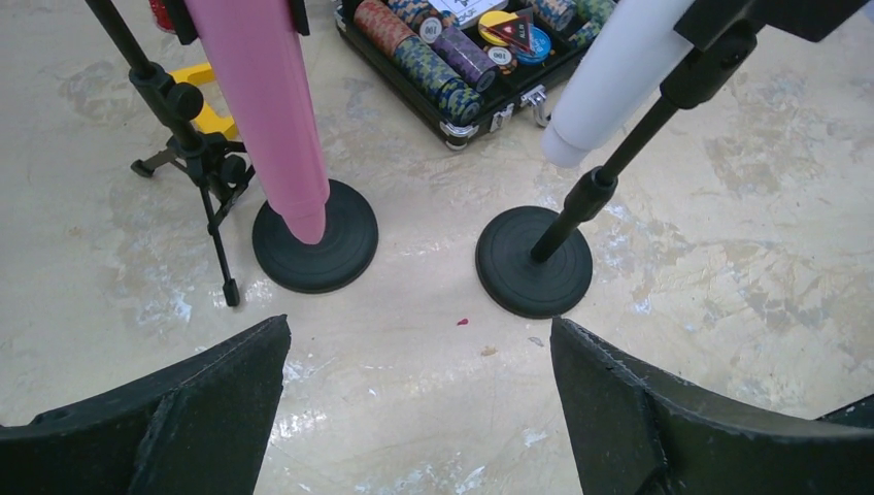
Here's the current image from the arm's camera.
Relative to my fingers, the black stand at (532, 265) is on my right.
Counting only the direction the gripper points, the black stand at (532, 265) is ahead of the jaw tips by 177 millimetres.
